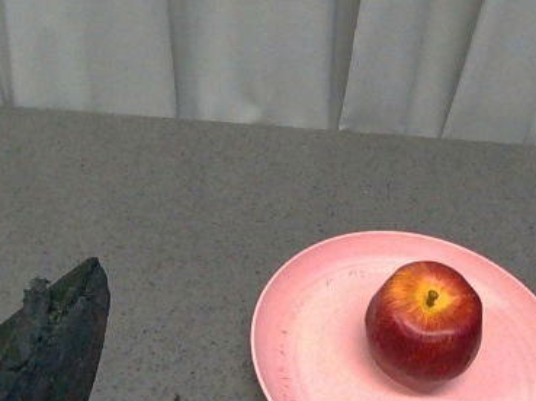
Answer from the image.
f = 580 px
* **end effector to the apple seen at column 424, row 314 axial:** 0.20 m
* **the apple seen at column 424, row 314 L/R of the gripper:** right
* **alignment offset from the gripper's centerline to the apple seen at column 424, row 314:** 0.08 m to the right, 0.20 m down
